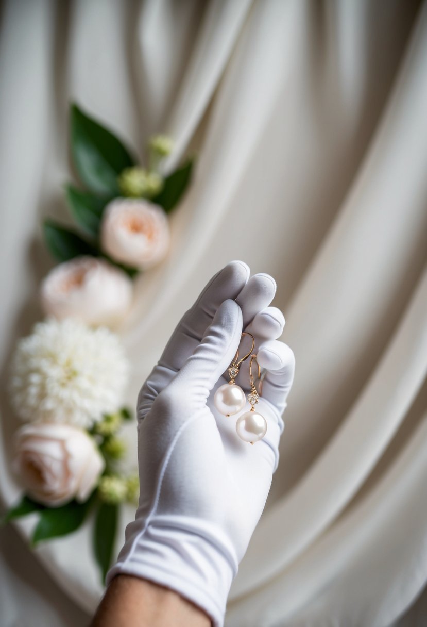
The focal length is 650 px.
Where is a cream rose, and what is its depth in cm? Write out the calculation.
Pixel: (87, 292)
Opposite edges: (40, 287), (131, 295)
Size in the image = sqrt((131 - 40)**2 + (295 - 287)**2) = 91 px
Real size ~ 6.4 cm
Depth = focal length * real size / size in the image = 650 * 6.4 / 91 = 45.7 cm
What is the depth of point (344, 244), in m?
0.42
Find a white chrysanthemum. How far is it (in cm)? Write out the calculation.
Pixel: (68, 374)
Opposite edges: (11, 385), (127, 362)
Size in the image = sqrt((127 - 11)**2 + (385 - 362)**2) = 118 px
Real size ~ 7.6 cm
Depth = focal length * real size / size in the image = 650 * 7.6 / 118 = 41.9 cm
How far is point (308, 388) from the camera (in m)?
0.44
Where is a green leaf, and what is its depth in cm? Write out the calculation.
Pixel: (97, 153)
Opposite edges: (74, 104), (116, 195)
Size in the image = sqrt((116 - 74)**2 + (195 - 104)**2) = 100 px
Real size ~ 7.5 cm
Depth = focal length * real size / size in the image = 650 * 7.5 / 100 = 48.8 cm
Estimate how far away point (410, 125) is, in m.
0.40
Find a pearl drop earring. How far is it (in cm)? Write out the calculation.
Pixel: (252, 417)
Opposite edges: (250, 443), (254, 355)
Size in the image = sqrt((254 - 250)**2 + (443 - 355)**2) = 88 px
Real size ~ 4.1 cm
Depth = focal length * real size / size in the image = 650 * 4.1 / 88 = 30.3 cm
